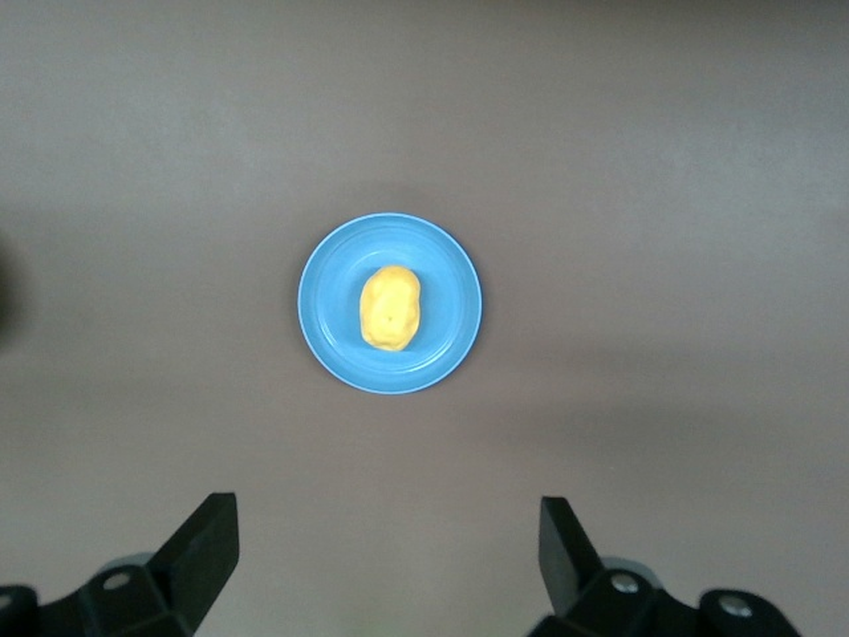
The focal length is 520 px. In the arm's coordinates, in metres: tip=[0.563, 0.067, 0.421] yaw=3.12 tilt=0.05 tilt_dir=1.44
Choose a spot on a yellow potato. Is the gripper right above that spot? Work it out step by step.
Yellow potato: at (390, 311)
Where the gripper would land: (415, 319)
Gap right in the picture ≈ -0.025 m
Gap up in the picture ≈ 0.011 m
Picture right, in the arm's axes = (cos(yaw), sin(yaw)) = (cos(3.12), sin(3.12)) = (-1.000, 0.022)
Picture up, in the arm's axes = (-sin(yaw), cos(yaw)) = (-0.022, -1.000)
Move = gap right * picture right + gap up * picture up = -0.025 * (-1.000, 0.022) + 0.011 * (-0.022, -1.000) = (0.025, -0.012) m
New position = tip + move = (0.563, 0.067) + (0.025, -0.012) = (0.588, 0.055) m
Distance to move = sqrt(0.025^2 + (-0.012)^2) = 0.028 m
Lined up (within 0.02 m)? 0.028 >= 0.02, so no
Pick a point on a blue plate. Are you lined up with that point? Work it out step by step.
Blue plate: at (373, 242)
Where the gripper would land: (415, 319)
Gap right in the picture ≈ -0.046 m
Gap up in the picture ≈ 0.080 m
Picture right, in the arm's axes = (cos(yaw), sin(yaw)) = (cos(3.12), sin(3.12)) = (-1.000, 0.022)
Picture up, in the arm's axes = (-sin(yaw), cos(yaw)) = (-0.022, -1.000)
Move = gap right * picture right + gap up * picture up = -0.046 * (-1.000, 0.022) + 0.080 * (-0.022, -1.000) = (0.044, -0.081) m
New position = tip + move = (0.563, 0.067) + (0.044, -0.081) = (0.607, -0.014) m
Distance to move = sqrt(0.044^2 + (-0.081)^2) = 0.092 m
Lined up (within 0.02 m)? 0.092 >= 0.02, so no
